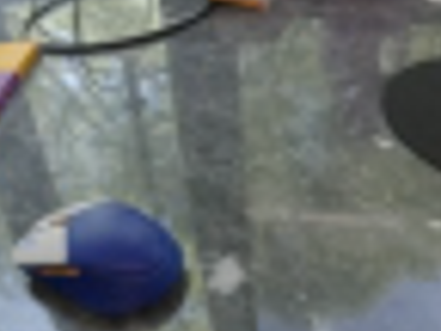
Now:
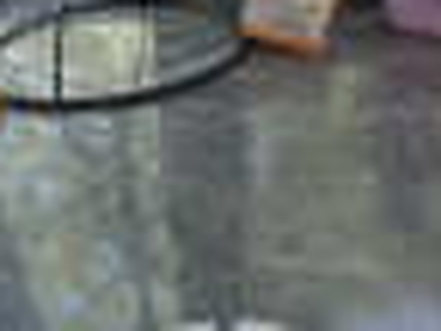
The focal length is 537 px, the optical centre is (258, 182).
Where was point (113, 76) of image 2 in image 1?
[117, 30]
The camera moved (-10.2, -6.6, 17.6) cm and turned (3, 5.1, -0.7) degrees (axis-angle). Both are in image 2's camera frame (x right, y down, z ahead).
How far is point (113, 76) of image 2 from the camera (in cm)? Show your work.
Same point in image 1: (117, 30)
Lens distortion: too large to triangulate
Depth ≈ 43.4 cm
